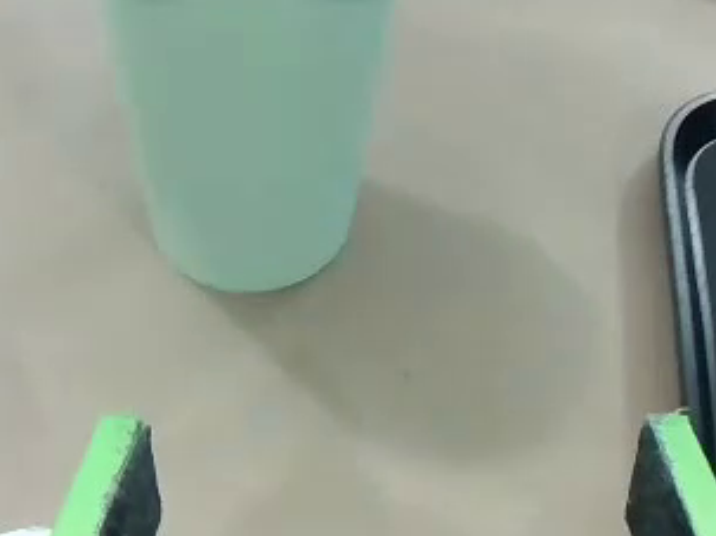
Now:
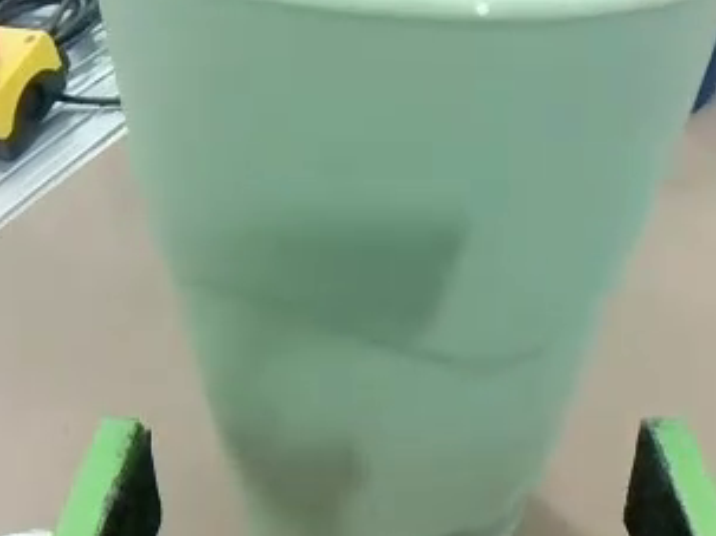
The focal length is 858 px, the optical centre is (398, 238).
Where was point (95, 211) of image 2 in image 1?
out of view
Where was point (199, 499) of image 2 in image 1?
[104, 231]
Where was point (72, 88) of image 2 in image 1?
out of view
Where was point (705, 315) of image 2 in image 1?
[451, 37]
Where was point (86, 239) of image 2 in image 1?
out of view
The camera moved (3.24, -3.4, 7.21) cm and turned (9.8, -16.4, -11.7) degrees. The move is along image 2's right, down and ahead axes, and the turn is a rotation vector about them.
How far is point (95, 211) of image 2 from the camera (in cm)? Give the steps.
Same point in image 1: out of view, so can't triangulate
Depth ~ 29.7 cm
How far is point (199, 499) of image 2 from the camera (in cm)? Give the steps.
Same point in image 1: (104, 231)
Lens distortion: too large to triangulate
Depth ~ 21.2 cm
